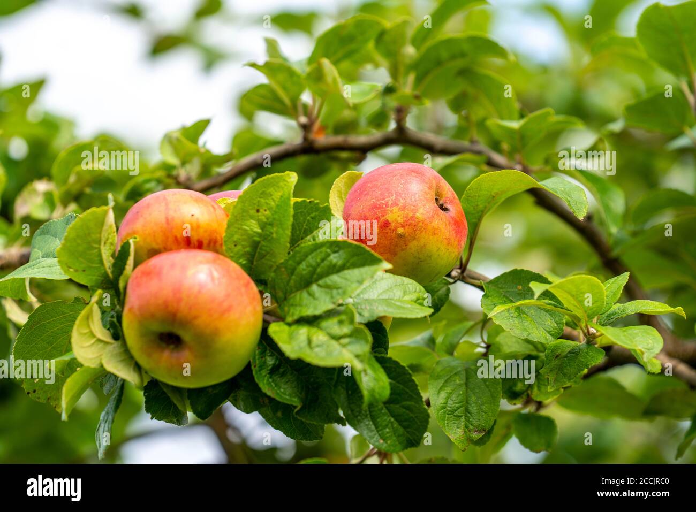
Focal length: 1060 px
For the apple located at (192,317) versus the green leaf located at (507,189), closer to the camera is the apple.
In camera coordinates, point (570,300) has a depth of 55.3 centimetres.
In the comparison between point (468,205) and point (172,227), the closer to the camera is point (172,227).
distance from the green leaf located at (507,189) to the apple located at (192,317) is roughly 20.3 centimetres
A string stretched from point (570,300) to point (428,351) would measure 15.6 centimetres.
